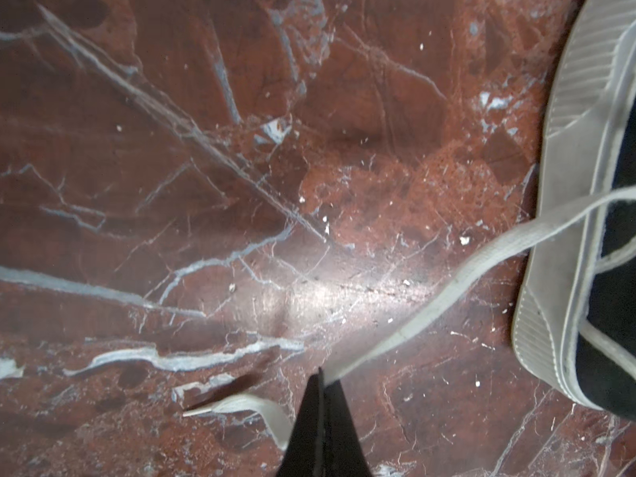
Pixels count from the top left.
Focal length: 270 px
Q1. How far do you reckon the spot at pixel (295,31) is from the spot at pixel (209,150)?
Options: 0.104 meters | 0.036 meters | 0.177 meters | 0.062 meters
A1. 0.062 meters

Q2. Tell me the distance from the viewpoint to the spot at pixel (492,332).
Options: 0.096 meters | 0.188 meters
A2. 0.188 meters

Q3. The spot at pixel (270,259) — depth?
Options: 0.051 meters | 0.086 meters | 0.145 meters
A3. 0.145 meters

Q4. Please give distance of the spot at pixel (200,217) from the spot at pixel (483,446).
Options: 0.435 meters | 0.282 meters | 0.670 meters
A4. 0.282 meters

